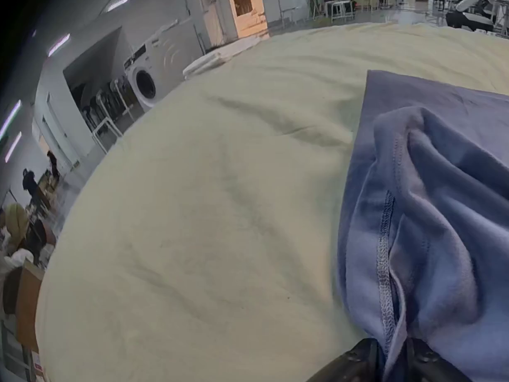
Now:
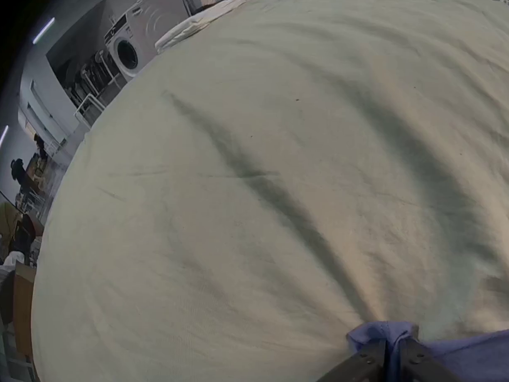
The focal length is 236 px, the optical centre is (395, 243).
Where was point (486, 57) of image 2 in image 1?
[456, 70]
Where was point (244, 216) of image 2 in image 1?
[290, 149]
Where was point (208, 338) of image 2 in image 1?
[251, 214]
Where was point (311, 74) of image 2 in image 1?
[332, 84]
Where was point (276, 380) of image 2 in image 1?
[301, 228]
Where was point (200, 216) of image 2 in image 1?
[256, 153]
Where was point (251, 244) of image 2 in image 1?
[295, 160]
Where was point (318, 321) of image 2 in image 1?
[338, 190]
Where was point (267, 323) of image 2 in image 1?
[301, 196]
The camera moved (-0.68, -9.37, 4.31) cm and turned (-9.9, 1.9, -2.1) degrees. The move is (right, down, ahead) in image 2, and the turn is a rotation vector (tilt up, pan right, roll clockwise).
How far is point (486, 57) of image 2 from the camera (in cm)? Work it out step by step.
Same point in image 1: (456, 70)
Lens distortion: too large to triangulate
Estimated depth ≈ 18.7 cm
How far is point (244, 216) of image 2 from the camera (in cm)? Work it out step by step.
Same point in image 1: (290, 149)
Lens distortion: too large to triangulate
Estimated depth ≈ 10.9 cm
